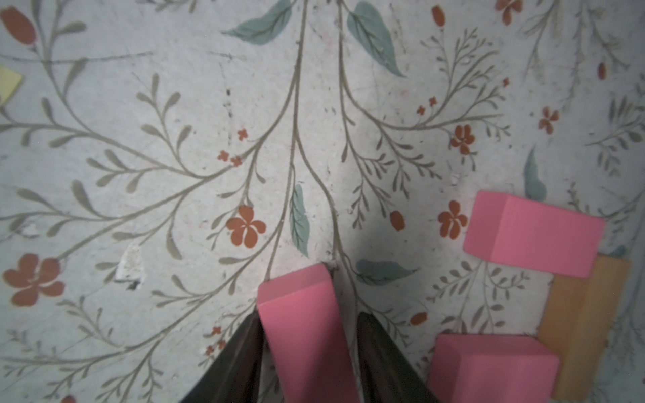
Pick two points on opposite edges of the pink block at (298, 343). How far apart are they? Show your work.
Actual span ≈ 2.8 cm
Edges: (270, 351), (344, 332)
Span in the image = √((344 − 270)² + (351 − 332)²) = 76 px
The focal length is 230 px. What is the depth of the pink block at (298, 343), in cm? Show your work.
Depth = focal length × actual span / span in the image = 230 × 2.8 / 76 = 8.5 cm
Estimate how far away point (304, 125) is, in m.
0.091
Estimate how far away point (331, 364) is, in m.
0.085
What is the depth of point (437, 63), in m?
0.099
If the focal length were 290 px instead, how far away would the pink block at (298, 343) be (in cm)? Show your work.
Depth = focal length × actual span / span in the image = 290 × 2.8 / 76 = 10.7 cm
